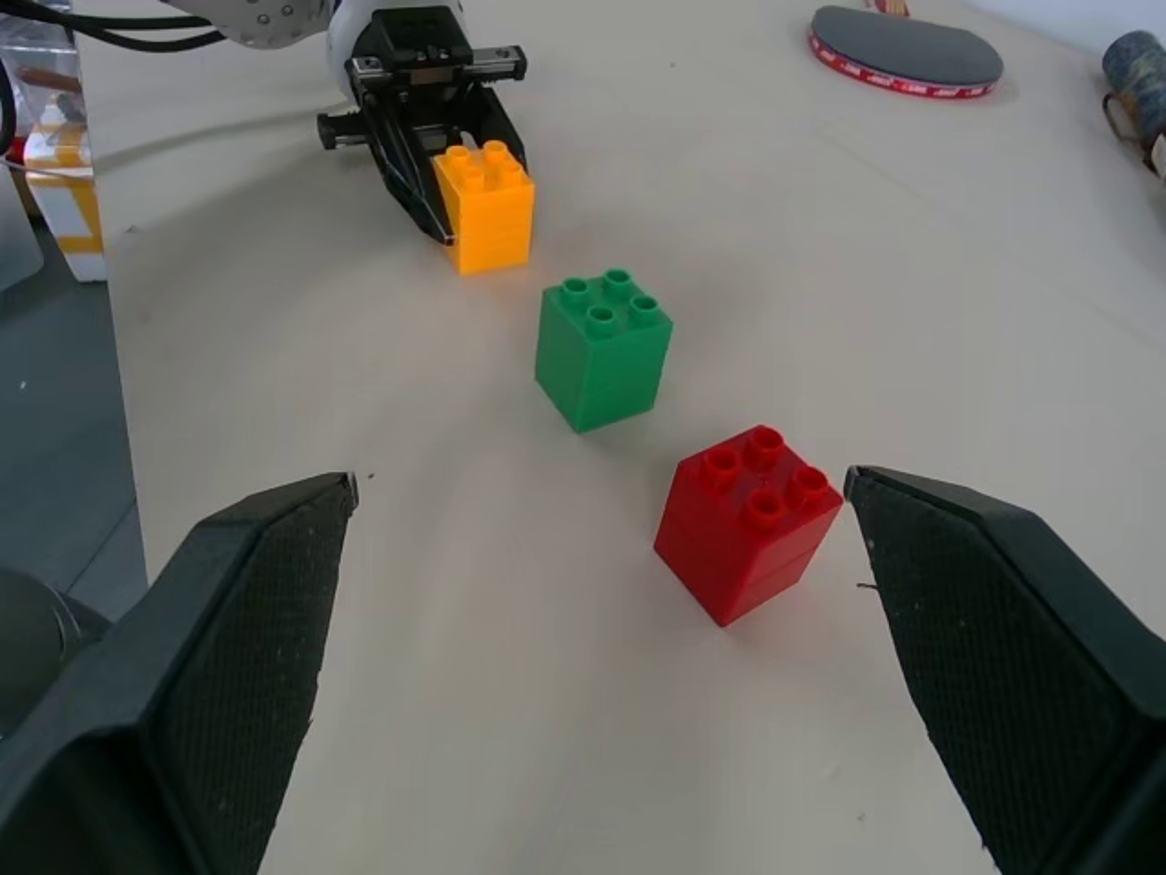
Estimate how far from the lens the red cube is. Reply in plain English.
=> I'd estimate 17.5 centimeters.
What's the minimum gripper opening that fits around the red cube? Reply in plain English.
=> About 4.8 centimeters across.
